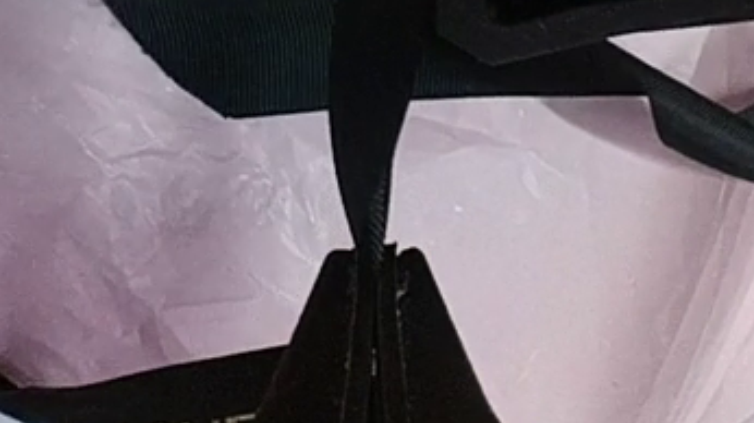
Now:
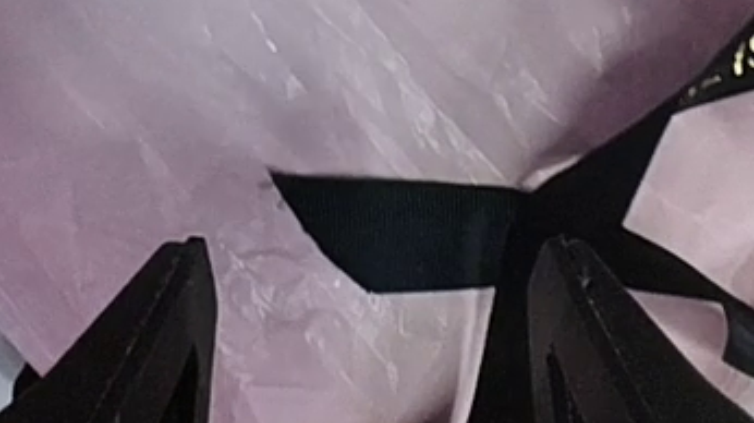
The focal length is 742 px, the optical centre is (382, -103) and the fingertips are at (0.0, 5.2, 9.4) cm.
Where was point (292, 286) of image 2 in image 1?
[177, 188]
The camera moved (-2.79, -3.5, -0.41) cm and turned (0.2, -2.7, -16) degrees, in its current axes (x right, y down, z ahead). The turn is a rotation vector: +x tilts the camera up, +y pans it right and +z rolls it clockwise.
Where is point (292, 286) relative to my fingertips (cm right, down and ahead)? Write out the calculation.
Same point in image 1: (177, 188)
Lens distortion: too large to triangulate
Depth by eye ≈ 13.9 cm
Right of the camera ≈ -1.9 cm
Down from the camera ≈ 8.1 cm
From the fingertips = (right, down, depth) - fingertips = (-1.9, 8.1, 13.9) - (0.0, 5.2, 9.4) = (-1.9, 2.9, 4.5) cm
Between the fingers? no
